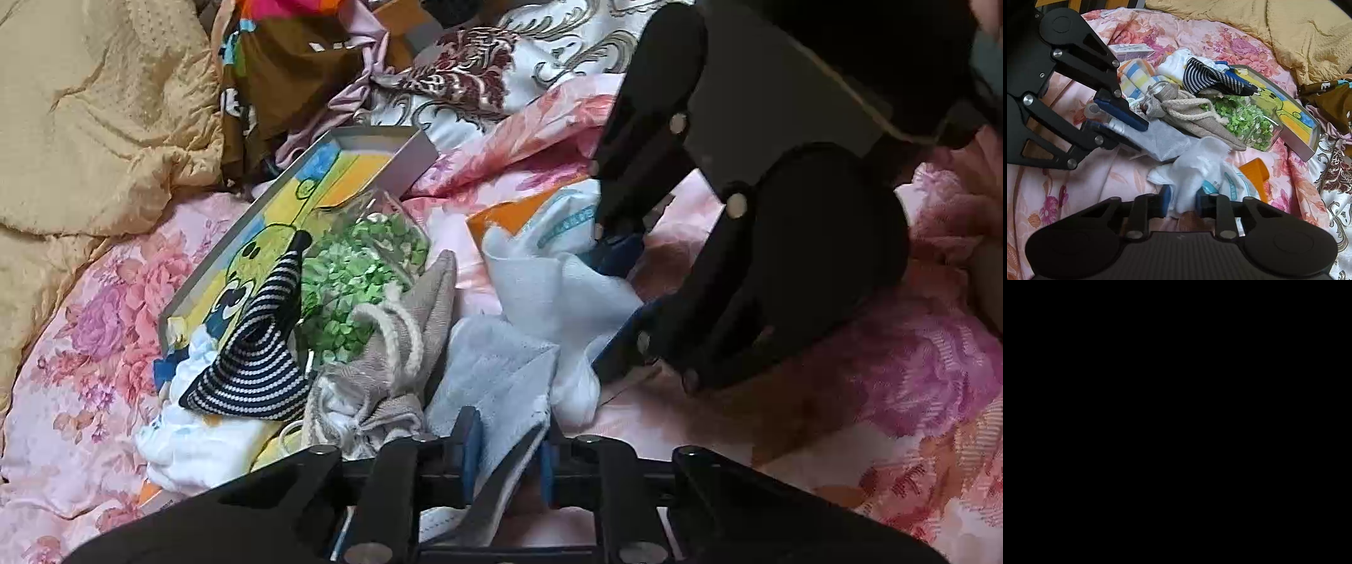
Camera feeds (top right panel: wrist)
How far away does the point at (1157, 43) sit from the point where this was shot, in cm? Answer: Depth: 39.7 cm.
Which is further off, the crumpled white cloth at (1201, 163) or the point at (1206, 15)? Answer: the point at (1206, 15)
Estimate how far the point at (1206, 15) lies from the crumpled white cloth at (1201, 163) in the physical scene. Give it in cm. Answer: Straight line: 84.2 cm.
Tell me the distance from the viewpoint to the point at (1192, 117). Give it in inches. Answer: Depth: 6.5 in.
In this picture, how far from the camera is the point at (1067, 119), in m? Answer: It's about 0.150 m away.
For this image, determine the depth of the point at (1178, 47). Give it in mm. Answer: 445 mm or so.
